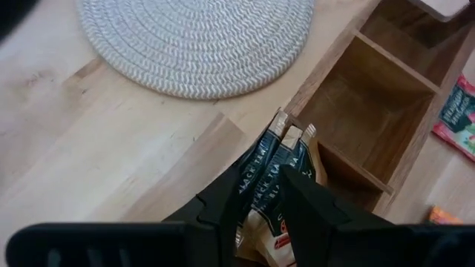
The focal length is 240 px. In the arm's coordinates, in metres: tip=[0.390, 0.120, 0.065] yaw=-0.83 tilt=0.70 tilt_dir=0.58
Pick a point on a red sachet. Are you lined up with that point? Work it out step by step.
Red sachet: at (459, 111)
Going straight down, the gripper lands at: (260, 178)
Gap right in the image ≈ 0.184 m
Gap up in the image ≈ 0.068 m
Image right, in the arm's axes = (cos(yaw), sin(yaw)) = (cos(-0.83), sin(-0.83)) = (0.675, -0.738)
Image up, in the arm's axes = (-sin(yaw), cos(yaw)) = (0.738, 0.675)
Move = gap right · image right + gap up · image up = 0.184 · (0.675, -0.738) + 0.068 · (0.738, 0.675) = (0.174, -0.090) m
Target = tip + move = (0.390, 0.120) + (0.174, -0.090) = (0.564, 0.030) m
Length of the move = √(0.174² + (-0.090)²) = 0.196 m
Lined up (within 0.02 m)? 0.196 ≥ 0.02, so no
